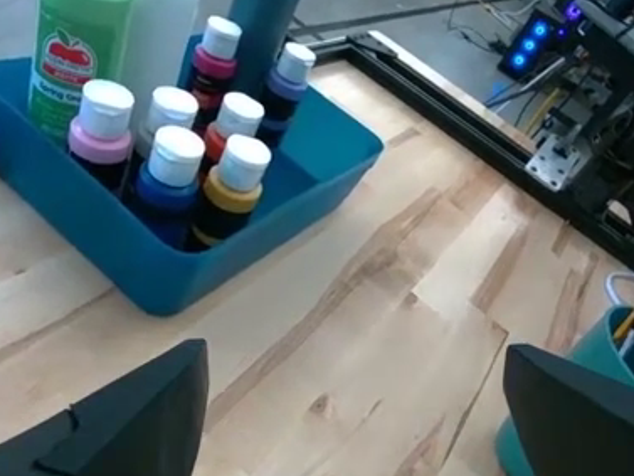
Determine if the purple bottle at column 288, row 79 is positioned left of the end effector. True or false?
true
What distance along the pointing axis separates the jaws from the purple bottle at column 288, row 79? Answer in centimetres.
37.3 centimetres
